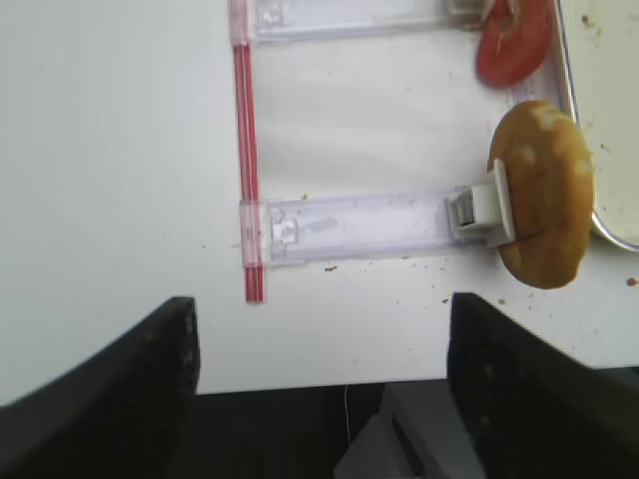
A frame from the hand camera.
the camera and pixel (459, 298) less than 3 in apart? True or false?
False
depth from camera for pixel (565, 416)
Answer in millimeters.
68 mm
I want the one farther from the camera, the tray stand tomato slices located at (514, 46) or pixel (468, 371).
The tray stand tomato slices located at (514, 46)
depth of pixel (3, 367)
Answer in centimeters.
28 cm
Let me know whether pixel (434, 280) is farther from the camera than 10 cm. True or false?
True
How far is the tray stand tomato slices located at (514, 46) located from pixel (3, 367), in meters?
0.35 m
